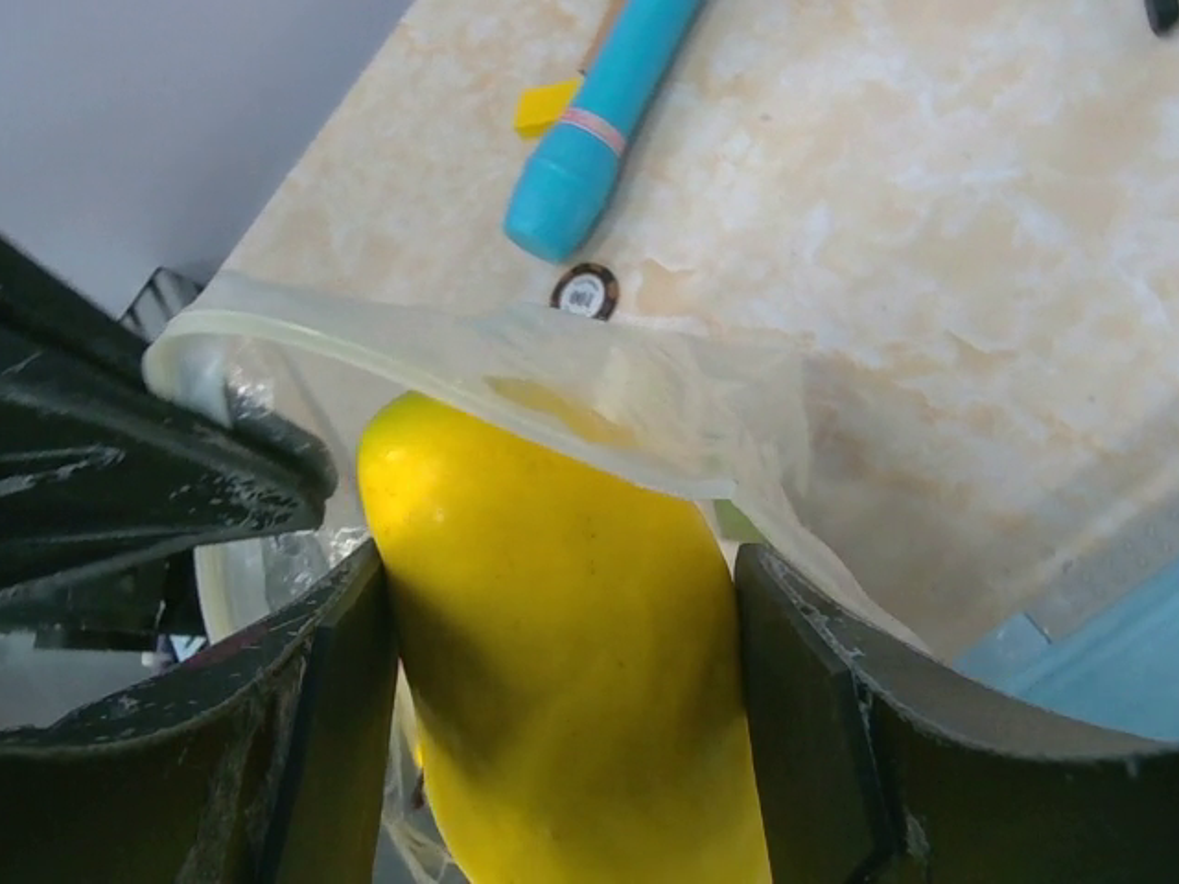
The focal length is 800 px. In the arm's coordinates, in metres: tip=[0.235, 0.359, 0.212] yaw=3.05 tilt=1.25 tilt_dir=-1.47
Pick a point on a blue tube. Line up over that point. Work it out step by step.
Blue tube: pixel (568, 179)
Where the gripper would land: (578, 557)
Gap right in the image ≈ -0.097 m
Gap up in the image ≈ 0.222 m
Image right, in the arm's axes = (cos(yaw), sin(yaw)) = (cos(3.05), sin(3.05)) = (-0.996, 0.091)
Image up, in the arm's axes = (-sin(yaw), cos(yaw)) = (-0.091, -0.996)
Move = gap right * image right + gap up * image up = -0.097 * (-0.996, 0.091) + 0.222 * (-0.091, -0.996) = (0.076, -0.230) m
Target = tip + move = (0.235, 0.359) + (0.076, -0.230) = (0.311, 0.129) m
Length of the move = sqrt(0.076^2 + (-0.230)^2) = 0.242 m
Lined up already (within 0.02 m)? 0.242 >= 0.02, so no
